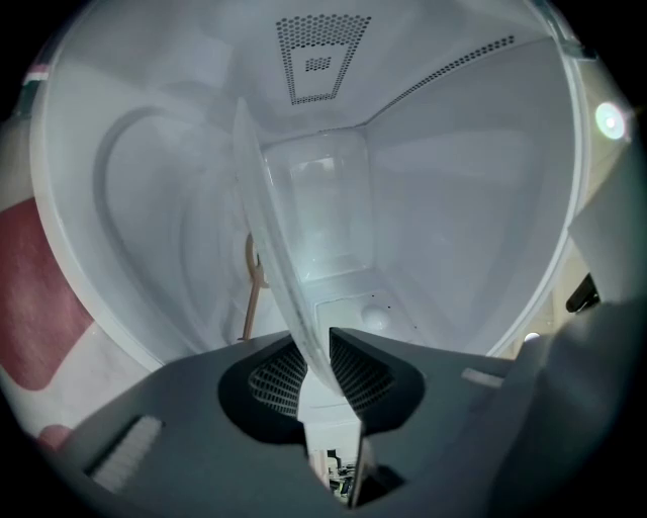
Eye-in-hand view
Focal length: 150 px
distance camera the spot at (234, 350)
About 7 centimeters.
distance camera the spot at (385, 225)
About 24 centimeters.
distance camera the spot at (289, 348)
About 8 centimeters.
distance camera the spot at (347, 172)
About 24 centimeters.
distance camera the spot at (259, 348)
About 7 centimeters.
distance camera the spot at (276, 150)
About 22 centimeters.
